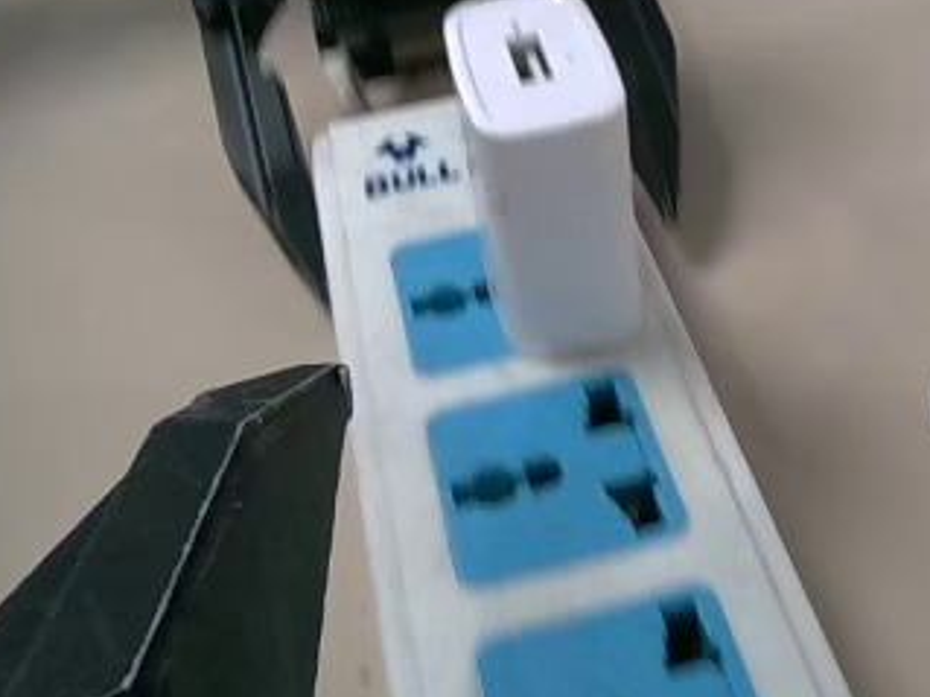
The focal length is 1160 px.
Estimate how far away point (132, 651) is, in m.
0.061
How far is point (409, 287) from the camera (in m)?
0.189
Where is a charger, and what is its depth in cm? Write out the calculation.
Pixel: (543, 173)
Edge pixels: (476, 186), (630, 157)
Span in pixels = √((630 − 476)² + (186 − 157)²) = 157 px
Actual span ≈ 2.2 cm
Depth = focal length × actual span ÷ span in pixels = 1160 × 2.2 ÷ 157 = 16.3 cm
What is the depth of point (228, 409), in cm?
8.3
